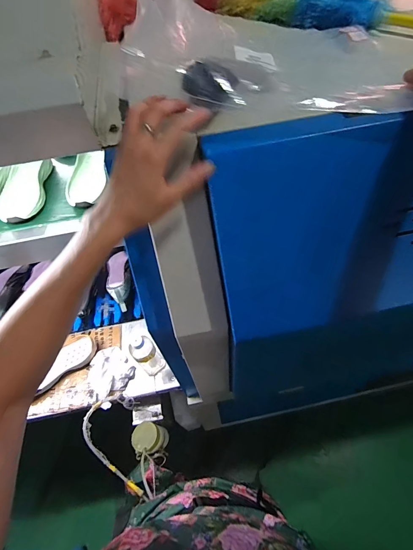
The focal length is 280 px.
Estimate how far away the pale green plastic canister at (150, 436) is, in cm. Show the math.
Edges: (130, 438), (169, 438)
True size ~ 10.7 cm
Size in pixels = 169 - 130 = 39 px
Distance = focal length * true size / size in pixels = 280 * 10.7 / 39 = 76.8 cm
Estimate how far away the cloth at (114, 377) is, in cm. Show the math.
Edges: (106, 348), (106, 400)
True size ~ 15.3 cm
Size in pixels = 400 - 348 = 52 px
Distance = focal length * true size / size in pixels = 280 * 15.3 / 52 = 82.4 cm
